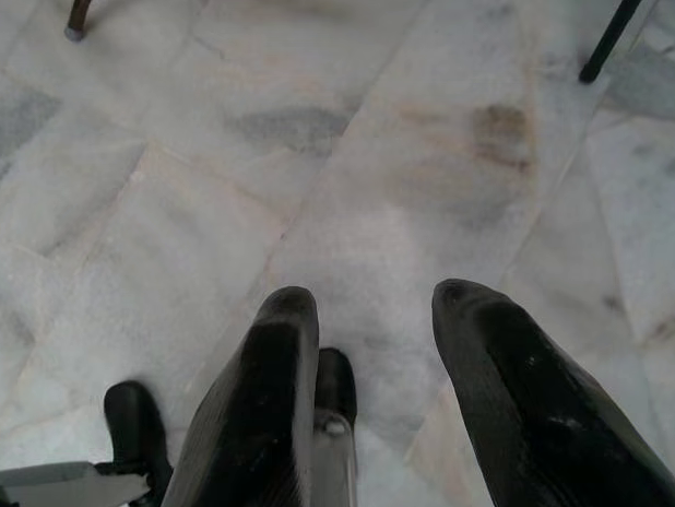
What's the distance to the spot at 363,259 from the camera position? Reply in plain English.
Seen from the camera, the spot at 363,259 lies at a depth of 66.9 cm.

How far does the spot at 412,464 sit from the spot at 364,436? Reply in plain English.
The straight-line distance between the spot at 364,436 and the spot at 412,464 is 7.7 cm.

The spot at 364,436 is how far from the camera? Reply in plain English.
The spot at 364,436 appears at a camera distance of 63.4 cm.

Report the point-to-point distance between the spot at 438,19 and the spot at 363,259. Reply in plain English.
The vector from the spot at 438,19 to the spot at 363,259 has a length of 41.4 cm.

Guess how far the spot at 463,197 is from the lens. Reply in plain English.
Seen from the camera, the spot at 463,197 lies at a depth of 67.3 cm.

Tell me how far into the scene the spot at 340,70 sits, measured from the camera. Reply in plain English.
Relative to the camera, the spot at 340,70 sits at a depth of 71.5 cm.

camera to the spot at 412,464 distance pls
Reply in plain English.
The spot at 412,464 has a depth from the camera of 62.4 cm.

